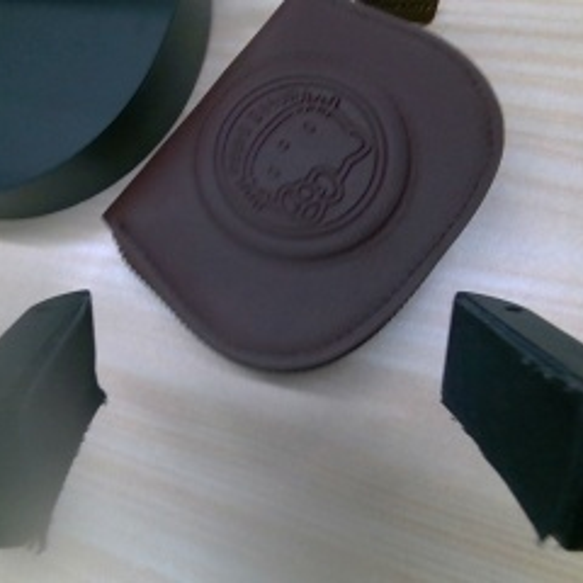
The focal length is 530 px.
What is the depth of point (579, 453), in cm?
6.7
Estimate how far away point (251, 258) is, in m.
0.146
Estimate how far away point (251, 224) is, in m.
0.148
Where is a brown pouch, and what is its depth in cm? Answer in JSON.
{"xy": [292, 212], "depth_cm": 14.6}
